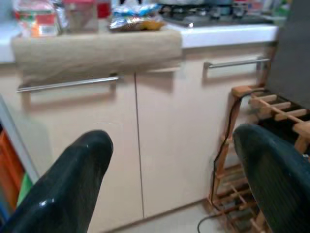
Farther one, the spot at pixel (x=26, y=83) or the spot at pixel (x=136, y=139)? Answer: The spot at pixel (x=136, y=139)
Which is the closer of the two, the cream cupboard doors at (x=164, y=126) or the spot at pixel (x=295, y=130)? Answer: The spot at pixel (x=295, y=130)
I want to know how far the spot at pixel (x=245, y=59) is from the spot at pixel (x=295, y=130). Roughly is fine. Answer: 10 inches
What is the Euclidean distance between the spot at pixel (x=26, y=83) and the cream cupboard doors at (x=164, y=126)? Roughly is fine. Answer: 14 inches
